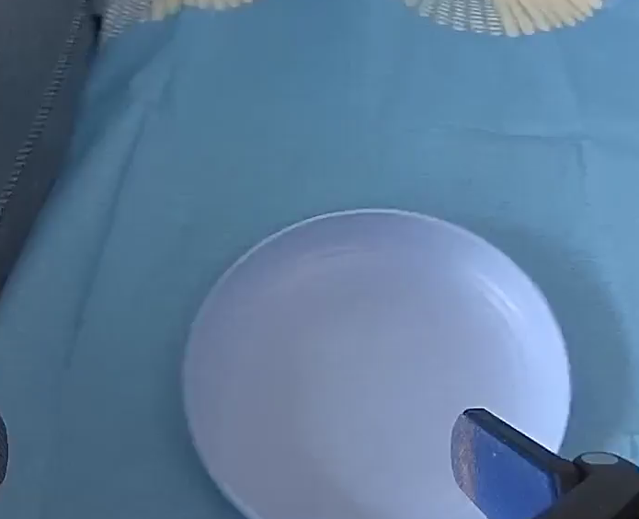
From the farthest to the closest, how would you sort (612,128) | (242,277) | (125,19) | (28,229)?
(125,19), (612,128), (28,229), (242,277)

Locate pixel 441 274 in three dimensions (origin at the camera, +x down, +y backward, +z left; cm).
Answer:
(0.9, -38.7, -7.0)

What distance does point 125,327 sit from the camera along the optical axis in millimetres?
372

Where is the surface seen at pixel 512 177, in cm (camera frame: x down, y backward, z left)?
(-5.3, -43.8, -12.8)

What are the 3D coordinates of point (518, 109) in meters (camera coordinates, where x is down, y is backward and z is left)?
(-0.106, -0.470, -0.144)

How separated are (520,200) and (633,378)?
136mm

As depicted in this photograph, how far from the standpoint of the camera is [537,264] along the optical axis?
402 millimetres

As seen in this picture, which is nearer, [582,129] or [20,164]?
[20,164]

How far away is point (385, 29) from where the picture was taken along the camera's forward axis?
515mm

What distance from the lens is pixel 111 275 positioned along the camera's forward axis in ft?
1.278

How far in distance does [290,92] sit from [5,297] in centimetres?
24.3

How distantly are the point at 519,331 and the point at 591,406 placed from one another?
2.30 inches

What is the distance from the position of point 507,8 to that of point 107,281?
0.384 metres

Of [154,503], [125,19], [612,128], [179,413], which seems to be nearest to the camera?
[154,503]

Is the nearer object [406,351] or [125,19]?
[406,351]

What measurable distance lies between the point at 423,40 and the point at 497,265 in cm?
21.7

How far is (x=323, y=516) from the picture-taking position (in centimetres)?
31.1

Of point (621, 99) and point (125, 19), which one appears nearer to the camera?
point (621, 99)

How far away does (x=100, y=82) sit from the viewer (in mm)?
499

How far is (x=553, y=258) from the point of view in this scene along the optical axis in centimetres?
40.5

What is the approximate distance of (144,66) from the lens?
0.493m

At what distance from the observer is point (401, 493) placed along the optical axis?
1.053 ft

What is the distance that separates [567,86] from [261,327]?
0.977 feet
